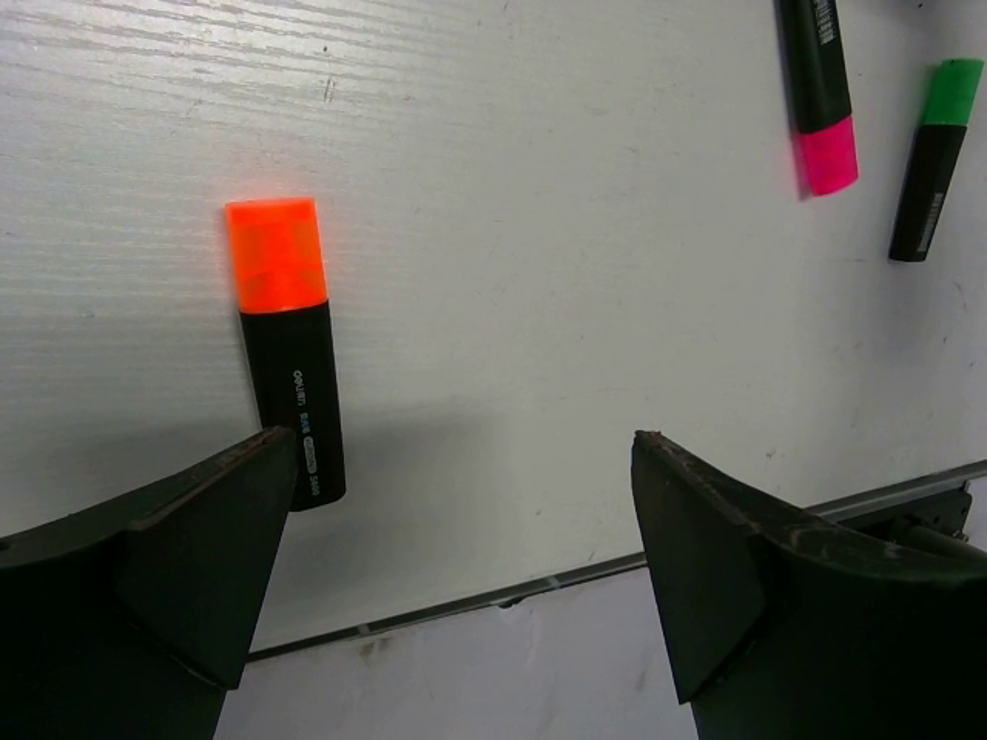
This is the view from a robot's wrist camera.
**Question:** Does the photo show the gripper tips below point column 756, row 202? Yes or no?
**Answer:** yes

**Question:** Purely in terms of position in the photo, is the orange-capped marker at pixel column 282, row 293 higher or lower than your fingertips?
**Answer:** higher

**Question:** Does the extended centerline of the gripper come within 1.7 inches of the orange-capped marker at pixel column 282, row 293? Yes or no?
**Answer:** no

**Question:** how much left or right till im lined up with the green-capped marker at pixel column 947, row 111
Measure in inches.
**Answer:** 9.8 inches to the right

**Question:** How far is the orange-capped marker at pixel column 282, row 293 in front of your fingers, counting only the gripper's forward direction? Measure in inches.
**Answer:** 2.1 inches

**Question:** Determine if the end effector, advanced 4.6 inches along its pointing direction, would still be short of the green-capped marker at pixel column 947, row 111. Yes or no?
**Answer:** yes

